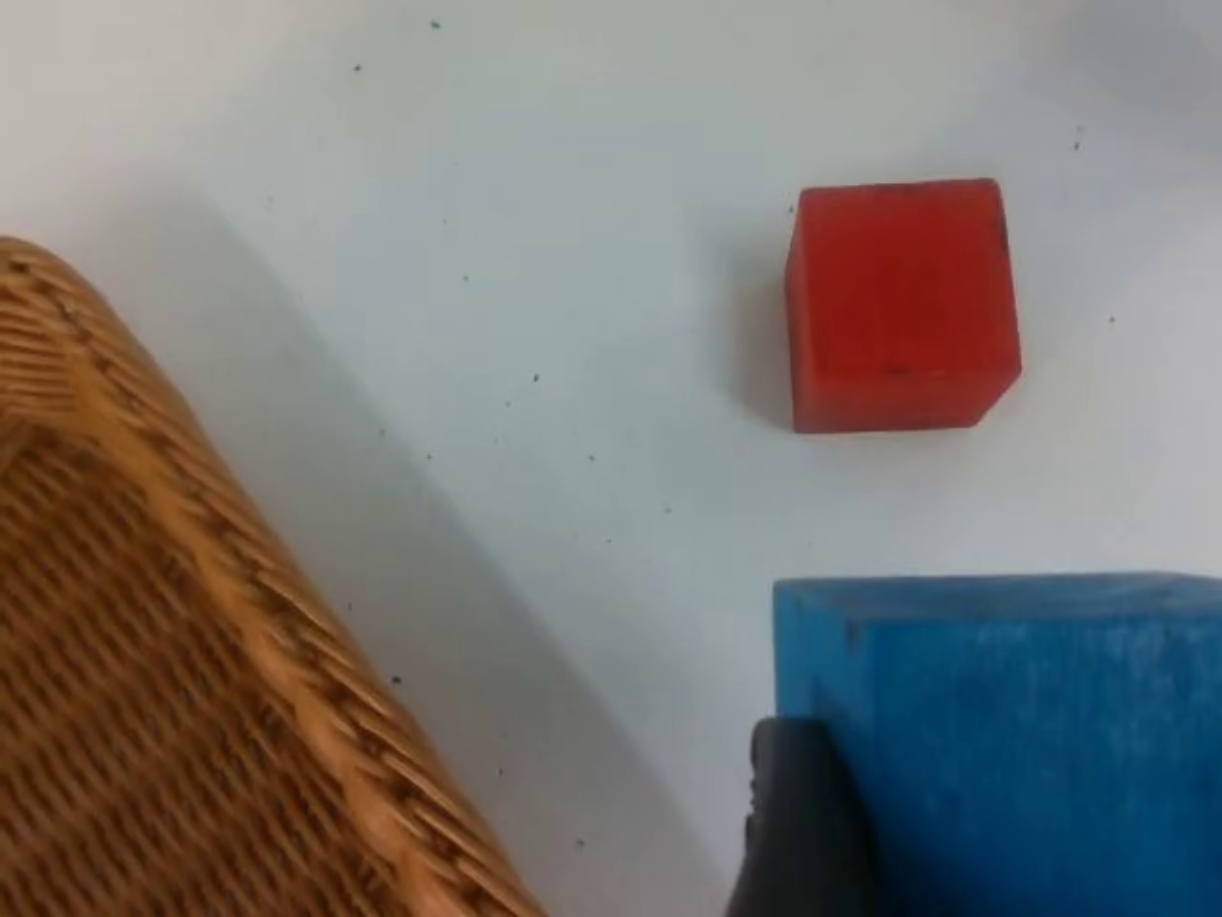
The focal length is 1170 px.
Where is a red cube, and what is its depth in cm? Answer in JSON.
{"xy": [898, 304], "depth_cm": 27.5}
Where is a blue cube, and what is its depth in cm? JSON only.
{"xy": [1020, 734], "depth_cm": 9.2}
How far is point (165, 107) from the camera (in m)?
0.357
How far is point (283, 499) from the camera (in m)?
0.326
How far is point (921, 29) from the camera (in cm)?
34.7
